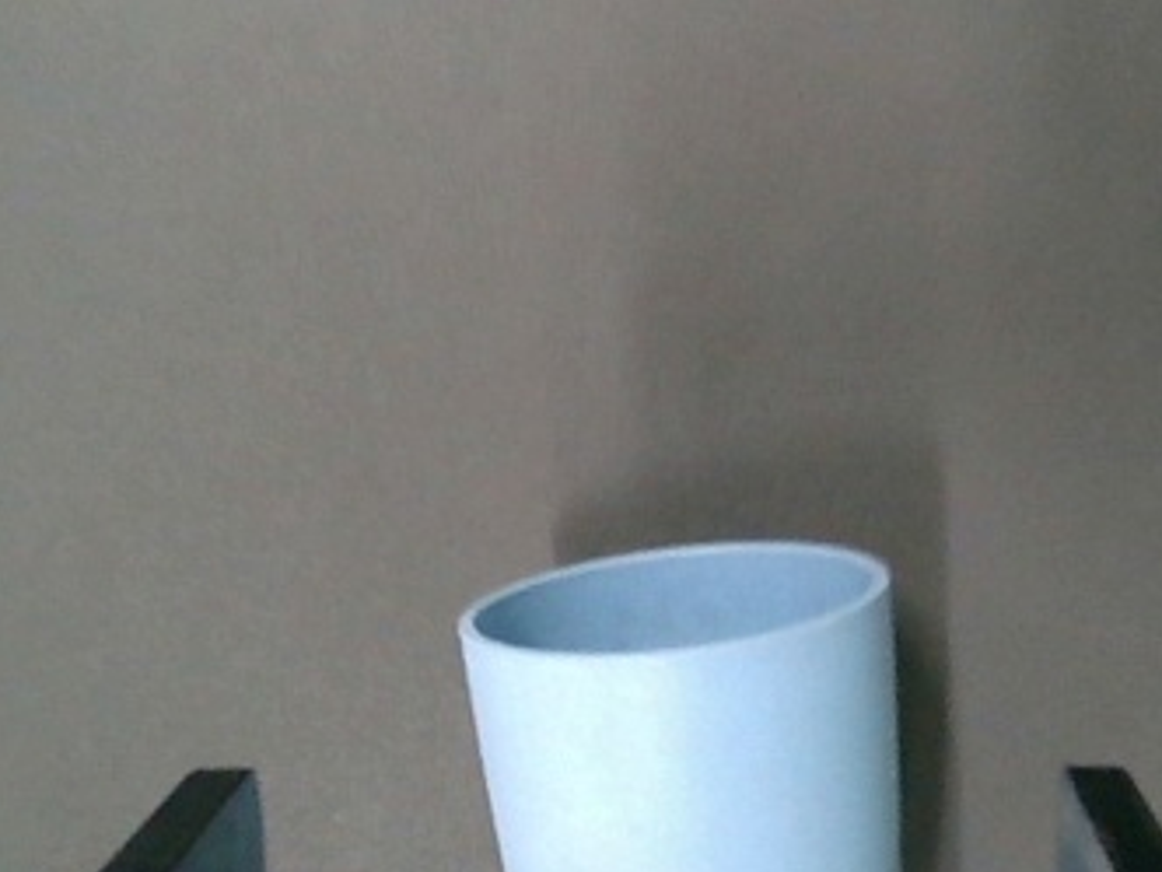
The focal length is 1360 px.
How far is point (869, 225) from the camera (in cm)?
29.1
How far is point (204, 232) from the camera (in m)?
0.291
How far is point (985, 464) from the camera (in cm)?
28.7
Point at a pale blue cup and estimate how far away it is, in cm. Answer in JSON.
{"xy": [680, 702], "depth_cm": 21.8}
